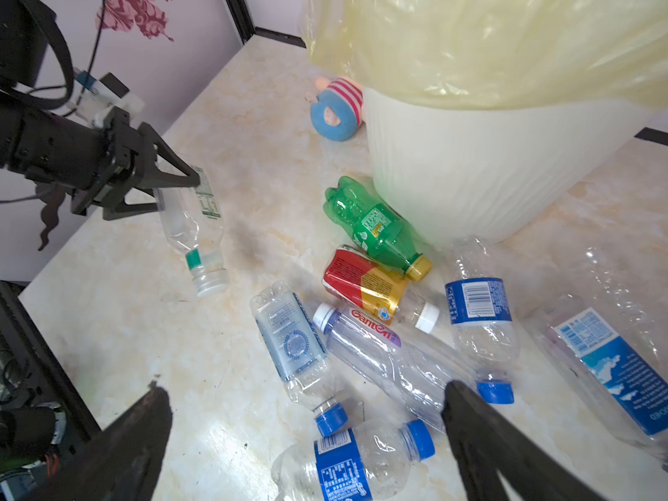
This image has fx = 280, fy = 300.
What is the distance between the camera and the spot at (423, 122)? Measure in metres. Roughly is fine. Roughly 0.21 metres.
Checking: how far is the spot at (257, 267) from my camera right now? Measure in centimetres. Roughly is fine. The depth is 42 centimetres.
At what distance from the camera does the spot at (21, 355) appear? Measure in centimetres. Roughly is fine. Roughly 41 centimetres.
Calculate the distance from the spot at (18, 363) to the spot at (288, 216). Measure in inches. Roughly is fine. I'd say 19 inches.
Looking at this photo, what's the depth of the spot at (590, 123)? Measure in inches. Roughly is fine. Roughly 7 inches.
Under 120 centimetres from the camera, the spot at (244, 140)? yes
